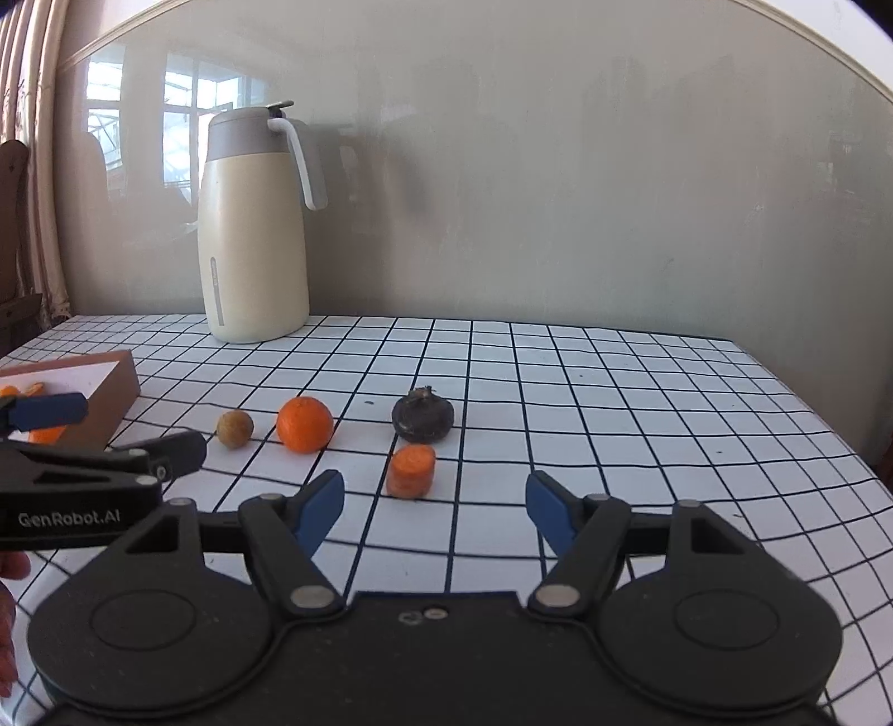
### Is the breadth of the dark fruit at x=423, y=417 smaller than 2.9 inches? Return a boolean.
True

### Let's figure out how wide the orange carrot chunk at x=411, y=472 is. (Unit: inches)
1.0 inches.

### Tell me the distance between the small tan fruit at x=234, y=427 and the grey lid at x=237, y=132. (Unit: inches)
12.8 inches.

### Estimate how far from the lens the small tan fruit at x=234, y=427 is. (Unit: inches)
10.7 inches.

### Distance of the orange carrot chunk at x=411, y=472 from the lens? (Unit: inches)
9.2 inches.

